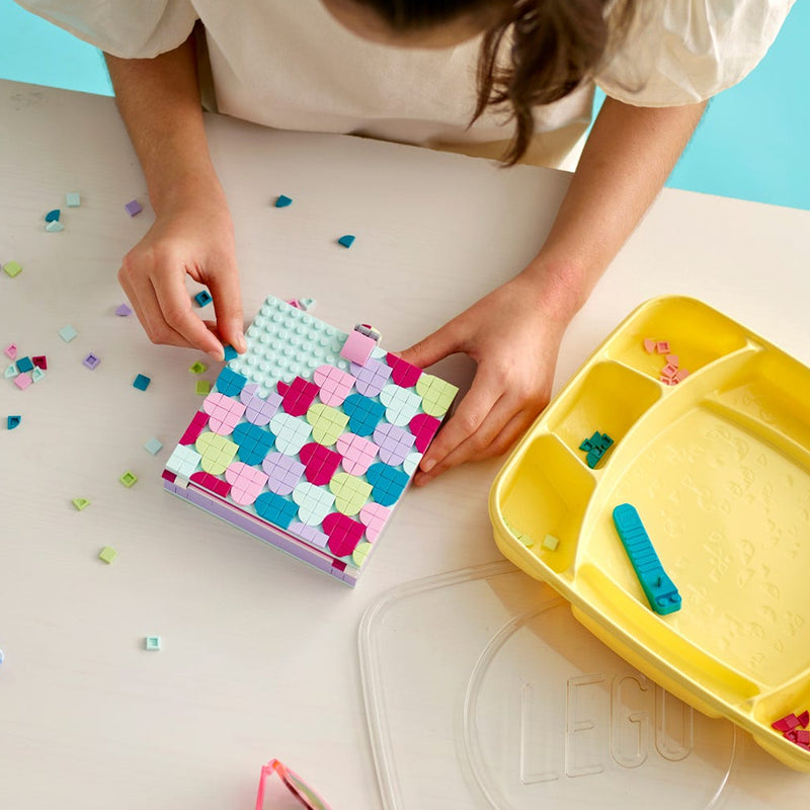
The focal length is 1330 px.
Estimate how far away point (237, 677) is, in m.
0.795
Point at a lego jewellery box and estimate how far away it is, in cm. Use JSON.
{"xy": [309, 438], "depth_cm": 82.1}
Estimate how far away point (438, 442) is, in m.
0.829
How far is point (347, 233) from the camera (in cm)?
90.9
